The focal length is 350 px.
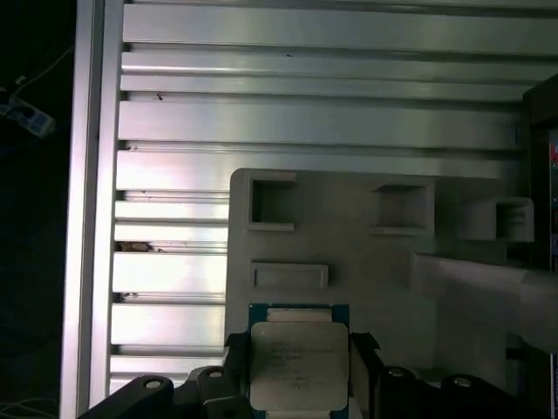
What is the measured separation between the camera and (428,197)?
0.229 metres

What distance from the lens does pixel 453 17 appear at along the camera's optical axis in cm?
28.0

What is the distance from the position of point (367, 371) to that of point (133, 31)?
0.292 m

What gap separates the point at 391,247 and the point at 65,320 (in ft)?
0.841

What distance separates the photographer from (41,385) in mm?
1057

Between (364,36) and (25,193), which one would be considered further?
(25,193)

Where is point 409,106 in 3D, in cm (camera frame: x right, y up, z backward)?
(10.6, 8.6, -27.8)

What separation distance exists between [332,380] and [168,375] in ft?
0.560

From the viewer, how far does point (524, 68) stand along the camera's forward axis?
28.0cm

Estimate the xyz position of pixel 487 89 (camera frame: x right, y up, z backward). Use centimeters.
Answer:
(17.0, 10.1, -27.8)

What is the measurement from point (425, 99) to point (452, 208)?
90 mm

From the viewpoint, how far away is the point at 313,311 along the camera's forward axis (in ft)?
0.498

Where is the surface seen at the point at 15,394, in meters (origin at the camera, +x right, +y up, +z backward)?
(-0.817, -0.561, -1.059)

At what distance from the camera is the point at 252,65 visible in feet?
0.902

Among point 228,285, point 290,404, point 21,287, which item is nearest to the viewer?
point 290,404

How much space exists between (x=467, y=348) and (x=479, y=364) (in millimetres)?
15

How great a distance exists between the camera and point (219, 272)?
0.267 metres

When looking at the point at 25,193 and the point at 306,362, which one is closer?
the point at 306,362

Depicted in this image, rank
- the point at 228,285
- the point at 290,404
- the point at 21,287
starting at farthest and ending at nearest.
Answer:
the point at 21,287 → the point at 228,285 → the point at 290,404

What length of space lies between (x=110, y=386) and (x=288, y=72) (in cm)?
28.2

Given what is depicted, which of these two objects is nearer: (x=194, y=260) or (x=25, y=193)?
(x=194, y=260)

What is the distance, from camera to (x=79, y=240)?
0.264m

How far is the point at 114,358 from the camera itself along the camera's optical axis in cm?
26.4
